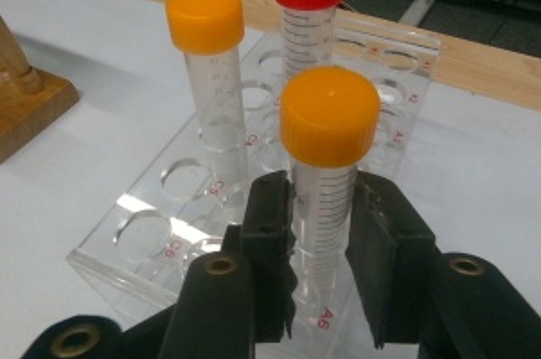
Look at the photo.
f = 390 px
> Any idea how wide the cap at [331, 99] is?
1.6 centimeters
